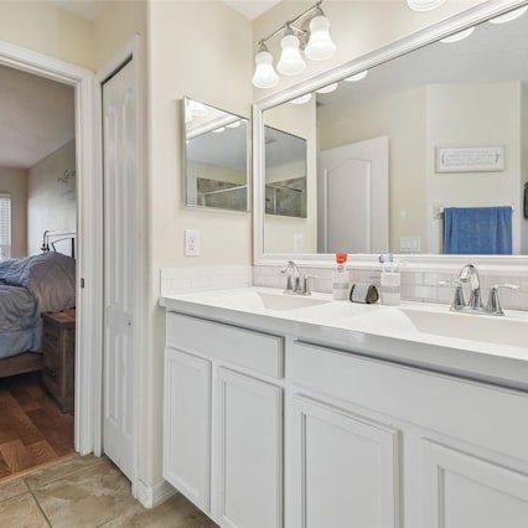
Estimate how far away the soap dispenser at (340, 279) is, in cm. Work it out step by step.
Endpoints: (341, 252), (340, 300)
Real span ~ 18.7 cm
Span in the image = sqrt((341 - 340)**2 + (300 - 252)**2) = 48 px
Focal length ~ 360 px
Depth = focal length * real span / span in the image = 360 * 18.7 / 48 = 140.2 cm
